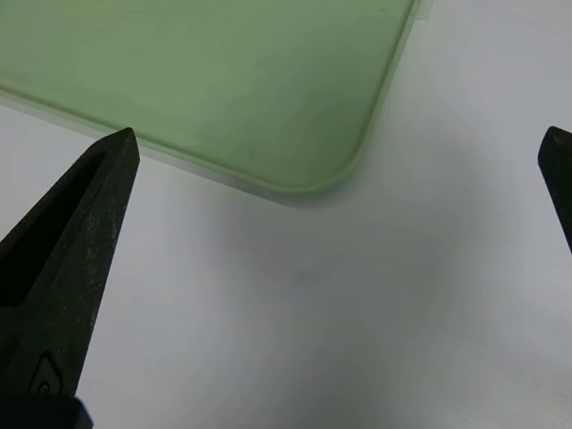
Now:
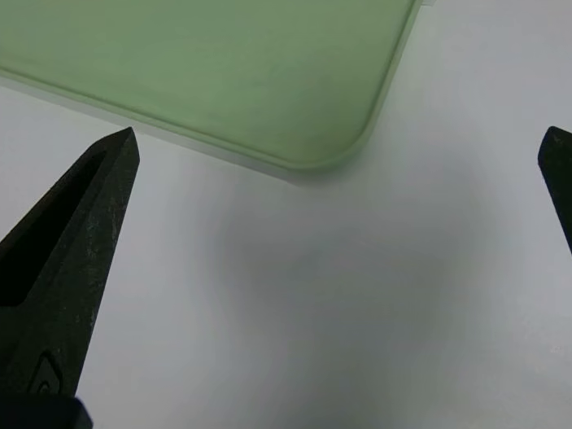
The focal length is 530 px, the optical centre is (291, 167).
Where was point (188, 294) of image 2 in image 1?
[182, 317]
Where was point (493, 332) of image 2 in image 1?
[488, 359]
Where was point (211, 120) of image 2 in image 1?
[203, 138]
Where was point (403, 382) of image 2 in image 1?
[398, 409]
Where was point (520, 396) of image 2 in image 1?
[515, 425]
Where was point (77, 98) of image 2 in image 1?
[67, 114]
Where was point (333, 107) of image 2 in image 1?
[326, 125]
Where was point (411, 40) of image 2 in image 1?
[406, 55]
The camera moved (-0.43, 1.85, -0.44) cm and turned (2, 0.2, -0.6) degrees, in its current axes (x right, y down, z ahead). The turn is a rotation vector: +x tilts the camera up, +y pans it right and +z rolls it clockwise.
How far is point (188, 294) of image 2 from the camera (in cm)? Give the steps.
Match in image 1: (182, 317)
Lens distortion: small
Without the rotation = (182, 317) rotated by (-2, -0.2, 0.6) degrees = (177, 336)
Shift in y = 336 - 294 = 42 px
Pixels from centre = 336 - 167 = 169 px
Depth = (focal length * move down - pixels from centre * move ahead) / shift = (530 * 1.85 - 169 * (-0.44)) / 42 = (980.5 - (-74.36)) / 42 = 1054.86 / 42 = 25.1 cm
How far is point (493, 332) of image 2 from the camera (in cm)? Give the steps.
Match in image 1: (488, 359)
Lens distortion: small
Without the rotation = (488, 359) rotated by (-2, -0.2, 0.6) degrees = (486, 382)
Shift in y = 382 - 332 = 50 px
Pixels from centre = 382 - 167 = 215 px
Depth = (focal length * move down - pixels from centre * move ahead) / shift = (530 * 1.85 - 215 * (-0.44)) / 50 = (980.5 - (-94.6)) / 50 = 1075.1 / 50 = 21.5 cm
